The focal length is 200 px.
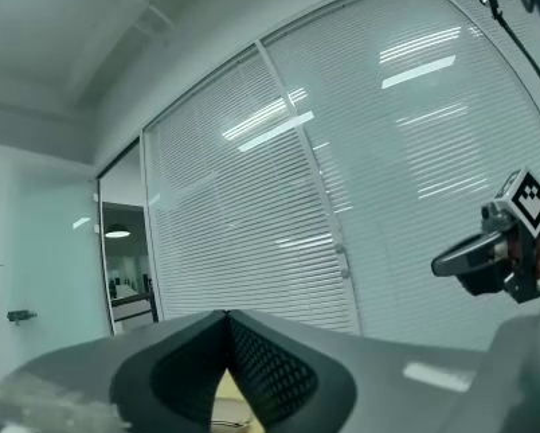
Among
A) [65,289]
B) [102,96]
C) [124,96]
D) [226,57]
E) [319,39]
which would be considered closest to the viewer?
[319,39]

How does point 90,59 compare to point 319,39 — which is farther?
point 90,59

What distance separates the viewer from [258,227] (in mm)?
946

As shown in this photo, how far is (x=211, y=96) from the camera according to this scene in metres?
1.087

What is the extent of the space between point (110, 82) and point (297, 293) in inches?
108.33

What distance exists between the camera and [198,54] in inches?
42.94

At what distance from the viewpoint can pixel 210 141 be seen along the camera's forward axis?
3.526 feet

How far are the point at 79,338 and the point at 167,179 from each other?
5.178ft

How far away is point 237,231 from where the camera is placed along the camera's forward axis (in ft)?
3.223

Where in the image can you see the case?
[229, 426]

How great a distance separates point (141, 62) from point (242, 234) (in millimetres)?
1939

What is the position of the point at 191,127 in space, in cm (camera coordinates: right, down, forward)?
(-47.5, -56.8, 113.3)

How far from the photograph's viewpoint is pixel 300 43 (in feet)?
2.915

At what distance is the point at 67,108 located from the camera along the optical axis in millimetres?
1390

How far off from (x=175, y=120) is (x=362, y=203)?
4.039 feet

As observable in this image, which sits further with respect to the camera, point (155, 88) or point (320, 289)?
point (155, 88)

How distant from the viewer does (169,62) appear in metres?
1.198

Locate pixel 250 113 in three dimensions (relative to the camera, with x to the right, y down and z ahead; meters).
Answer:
(-0.084, -0.537, 0.986)
